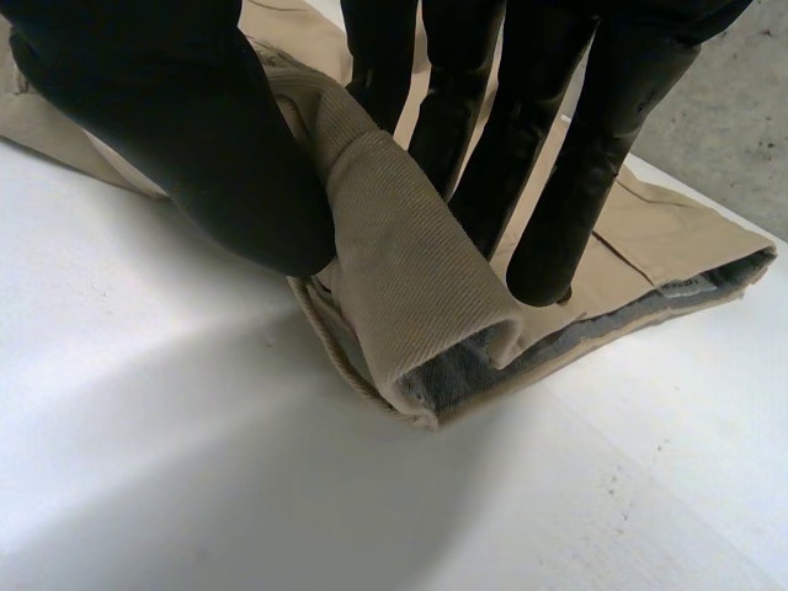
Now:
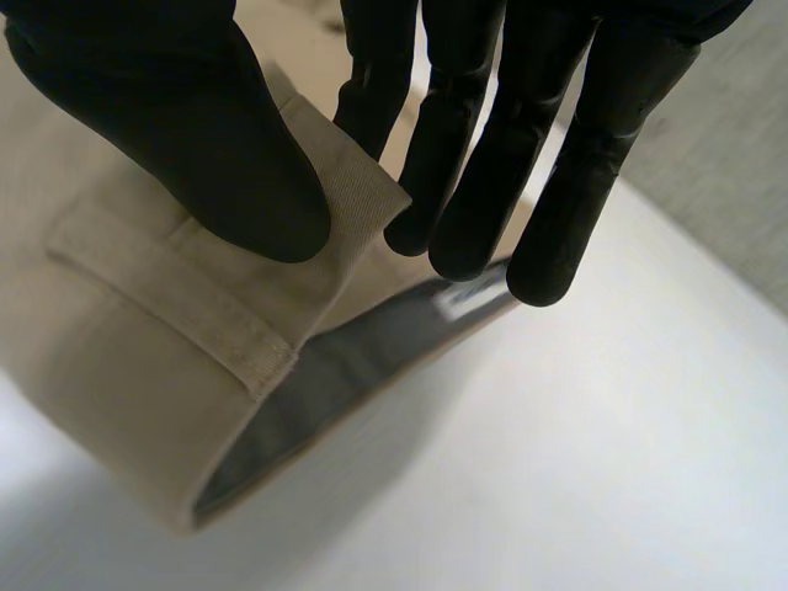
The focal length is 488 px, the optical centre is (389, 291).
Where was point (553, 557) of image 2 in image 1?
out of view
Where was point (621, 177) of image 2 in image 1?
[730, 209]
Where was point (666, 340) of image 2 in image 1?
out of view
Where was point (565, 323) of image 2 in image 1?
[760, 362]
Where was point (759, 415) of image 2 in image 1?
out of view
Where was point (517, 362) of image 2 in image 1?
[733, 409]
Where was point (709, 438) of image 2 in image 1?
out of view
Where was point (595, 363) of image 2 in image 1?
out of view
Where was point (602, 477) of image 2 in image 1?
out of view
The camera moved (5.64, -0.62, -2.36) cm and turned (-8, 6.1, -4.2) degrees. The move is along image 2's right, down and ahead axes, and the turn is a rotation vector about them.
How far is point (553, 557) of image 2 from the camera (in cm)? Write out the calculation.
Match in image 1: out of view, so can't triangulate
Estimated depth ≈ 18.8 cm
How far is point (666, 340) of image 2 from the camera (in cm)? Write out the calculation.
Match in image 1: out of view, so can't triangulate
Estimated depth ≈ 34.9 cm
